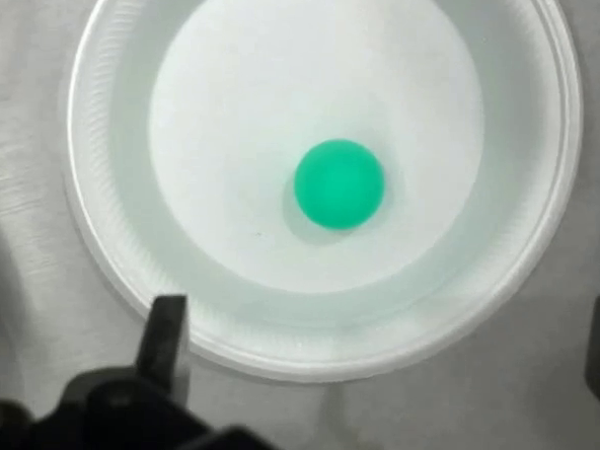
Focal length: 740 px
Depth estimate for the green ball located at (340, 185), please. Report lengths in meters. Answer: 0.313 meters or so.
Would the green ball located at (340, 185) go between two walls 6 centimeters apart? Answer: yes
